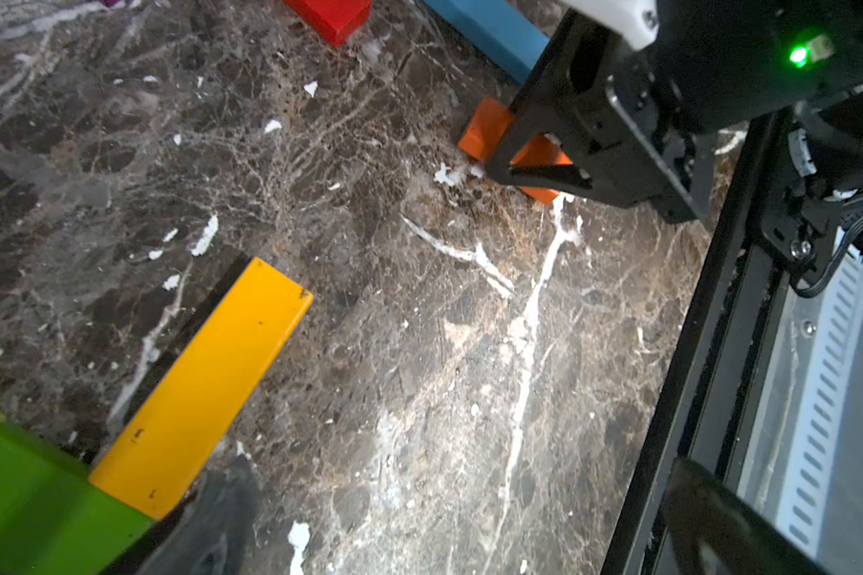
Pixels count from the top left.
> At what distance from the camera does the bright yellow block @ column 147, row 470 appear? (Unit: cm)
15.0cm
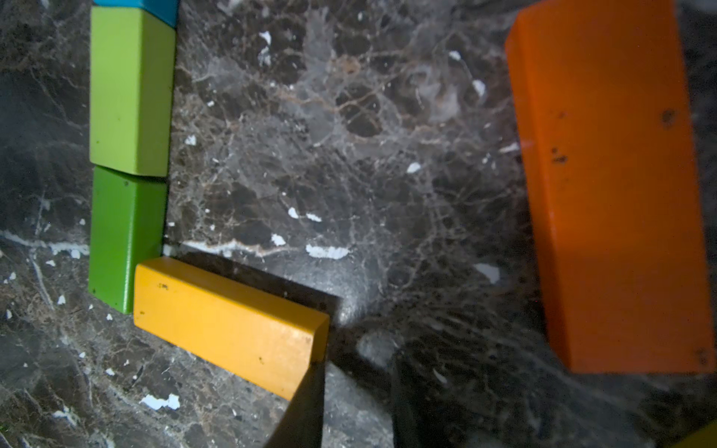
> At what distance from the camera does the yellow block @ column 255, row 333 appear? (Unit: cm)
9.7cm
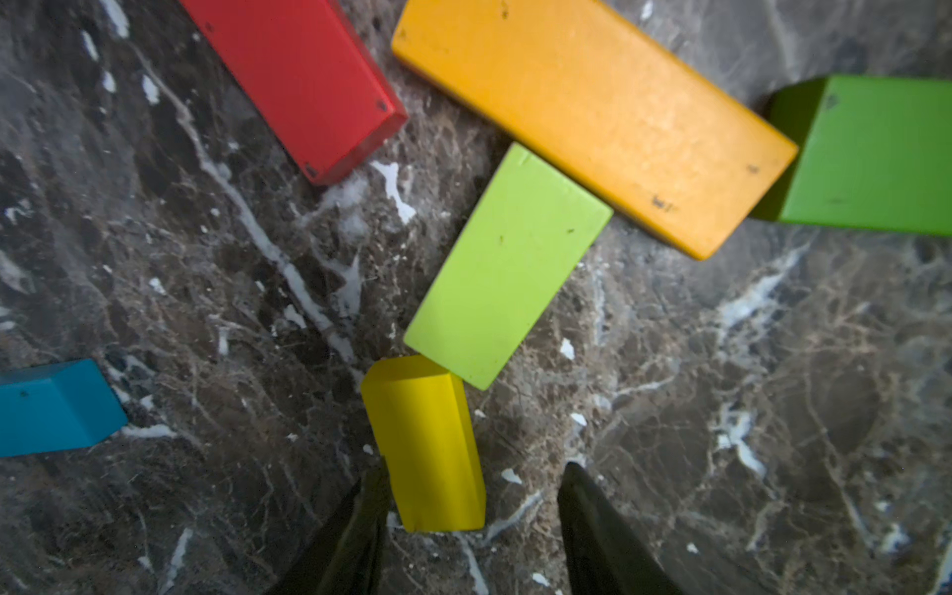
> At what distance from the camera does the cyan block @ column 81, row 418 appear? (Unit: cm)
12.4cm
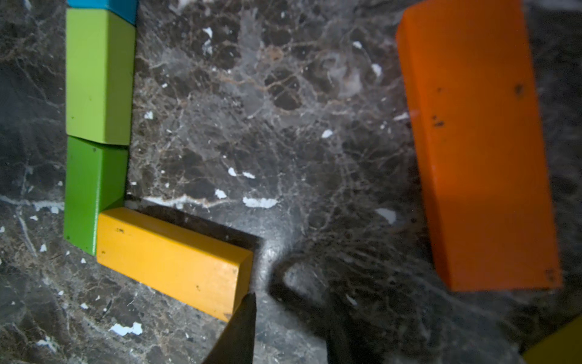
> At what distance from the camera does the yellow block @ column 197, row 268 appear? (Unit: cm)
9.8cm
